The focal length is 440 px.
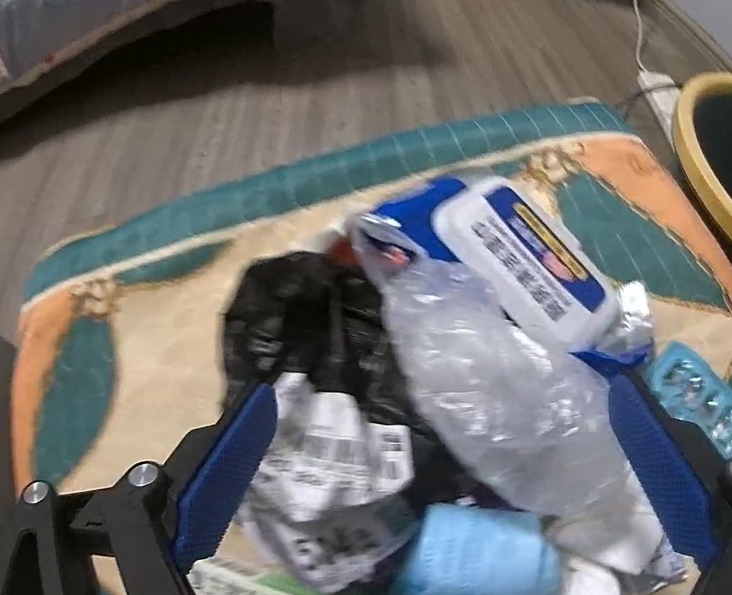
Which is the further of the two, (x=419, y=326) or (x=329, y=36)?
(x=329, y=36)

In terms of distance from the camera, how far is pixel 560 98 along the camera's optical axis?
65.3cm

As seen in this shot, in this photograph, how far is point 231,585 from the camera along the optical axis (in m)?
0.156

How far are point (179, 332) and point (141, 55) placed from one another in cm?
103.8

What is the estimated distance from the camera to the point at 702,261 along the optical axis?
21.7cm

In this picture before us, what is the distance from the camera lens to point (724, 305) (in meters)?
0.201

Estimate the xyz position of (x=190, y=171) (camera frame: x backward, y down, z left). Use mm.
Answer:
(-673, -199, 299)

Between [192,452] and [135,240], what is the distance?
249 mm

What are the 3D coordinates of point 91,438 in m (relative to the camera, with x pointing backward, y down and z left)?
(-0.232, 0.092, 0.179)

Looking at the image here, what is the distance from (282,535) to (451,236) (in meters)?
0.146

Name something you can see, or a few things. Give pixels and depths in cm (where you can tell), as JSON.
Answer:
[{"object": "wooden floor", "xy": [301, 75], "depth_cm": 76.1}, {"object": "blue wet-wipe pack", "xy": [515, 261], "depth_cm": 19.6}, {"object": "black bag", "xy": [294, 318], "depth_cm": 18.5}, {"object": "patterned cushion", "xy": [86, 361], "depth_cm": 25.5}, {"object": "crumpled clear plastic bag", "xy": [501, 418]}, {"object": "blue mask", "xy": [480, 568], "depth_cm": 13.2}]

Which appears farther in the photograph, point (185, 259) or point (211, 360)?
point (185, 259)

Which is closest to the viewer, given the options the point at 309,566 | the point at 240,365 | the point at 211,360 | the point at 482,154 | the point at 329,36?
the point at 309,566

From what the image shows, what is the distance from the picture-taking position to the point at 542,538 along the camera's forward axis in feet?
0.457

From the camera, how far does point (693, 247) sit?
0.223 meters

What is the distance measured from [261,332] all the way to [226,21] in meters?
1.077

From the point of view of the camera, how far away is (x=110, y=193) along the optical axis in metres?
0.683

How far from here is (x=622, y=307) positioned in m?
0.204
